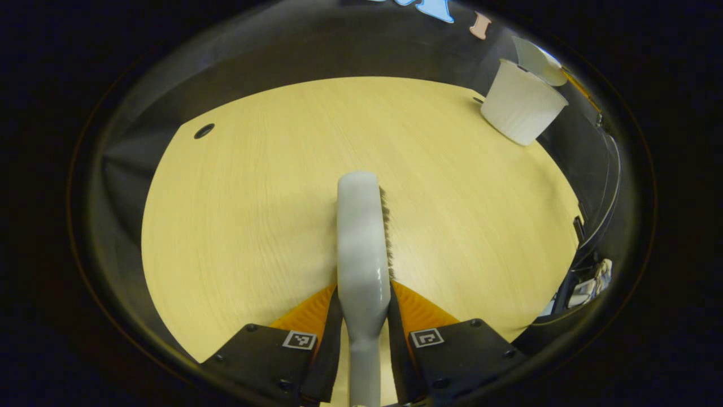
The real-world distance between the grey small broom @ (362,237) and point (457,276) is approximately 16.8 centimeters.
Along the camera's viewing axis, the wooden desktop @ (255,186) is 24.7 centimeters out.
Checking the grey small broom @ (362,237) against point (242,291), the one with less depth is the grey small broom @ (362,237).
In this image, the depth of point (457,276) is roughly 20.3 centimeters.
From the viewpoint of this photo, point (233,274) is 17.9 centimeters away.
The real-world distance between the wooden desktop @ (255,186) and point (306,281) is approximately 18.2 centimeters.
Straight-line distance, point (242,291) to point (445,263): 27.5 centimeters.
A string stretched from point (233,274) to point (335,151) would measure 26.8 centimeters.
